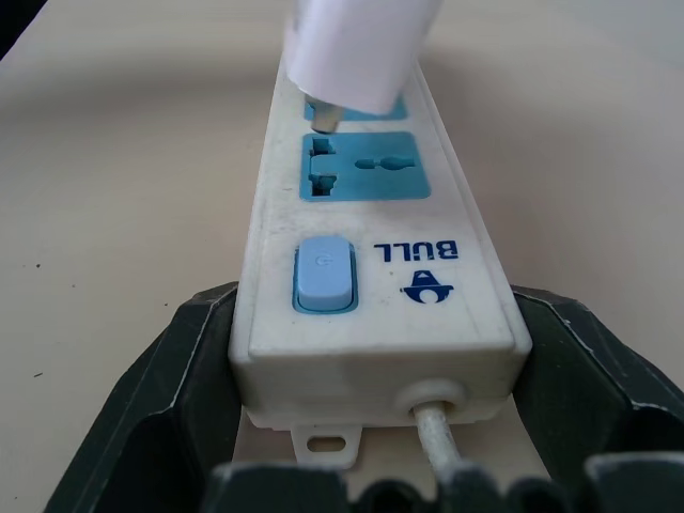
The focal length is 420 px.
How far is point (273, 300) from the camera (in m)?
0.080
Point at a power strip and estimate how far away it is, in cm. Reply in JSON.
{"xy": [376, 310], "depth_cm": 7.8}
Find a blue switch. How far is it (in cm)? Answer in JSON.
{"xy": [324, 280], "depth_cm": 7.9}
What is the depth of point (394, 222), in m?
0.094
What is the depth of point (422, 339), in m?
0.074
